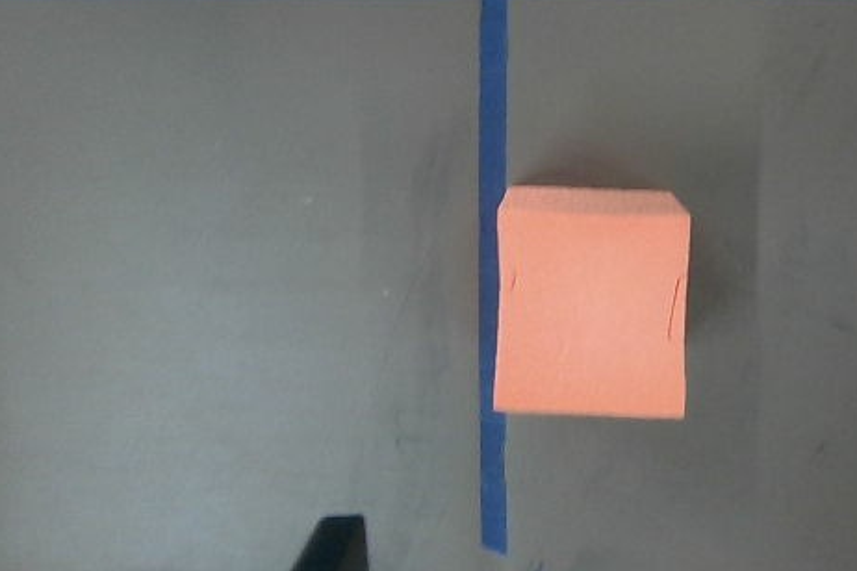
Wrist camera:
end effector tip to the orange block distance: 10.6 cm.
